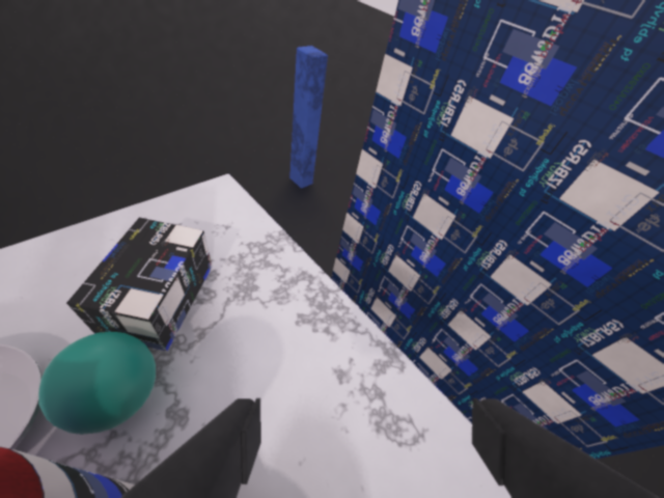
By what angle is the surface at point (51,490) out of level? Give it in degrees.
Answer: 90
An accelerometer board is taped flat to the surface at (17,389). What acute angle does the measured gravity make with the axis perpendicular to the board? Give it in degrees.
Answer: 0
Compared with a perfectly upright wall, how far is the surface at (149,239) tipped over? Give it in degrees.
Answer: 90
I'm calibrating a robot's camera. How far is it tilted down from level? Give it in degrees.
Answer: 48
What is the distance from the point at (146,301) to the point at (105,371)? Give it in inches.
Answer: 2
